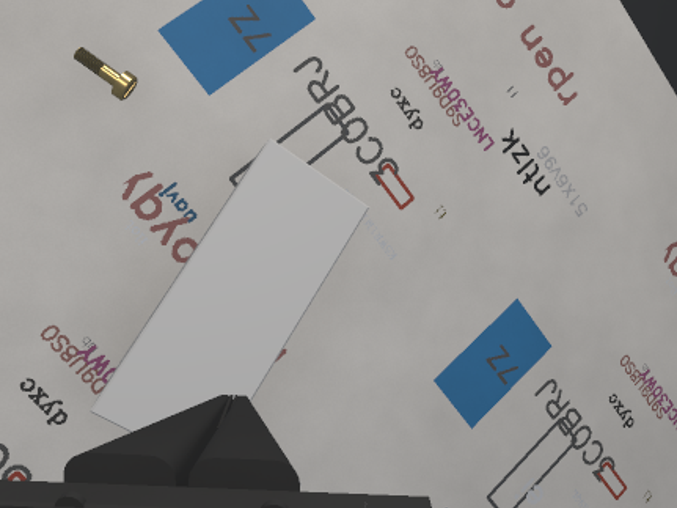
Question: How much is the distance from the bolt located at x=107, y=74 to the box located at x=236, y=293? Tell me briefly.
Answer: Going straight from the bolt located at x=107, y=74 to the box located at x=236, y=293 covers 10.3 centimetres.

Question: How much distance separates the camera from the bolt located at x=107, y=74? Tell me briefly.
Answer: Relative to the camera, the bolt located at x=107, y=74 sits at a depth of 19.8 centimetres.

Question: Quick one: depth of the box located at x=236, y=293? Tell me briefly.
Answer: The box located at x=236, y=293 is at a depth of 18.0 centimetres.

Question: How much distance separates the camera from the spot at pixel x=673, y=209? Tell me briefly.
Answer: The range from the camera to the spot at pixel x=673, y=209 is 28.9 centimetres.

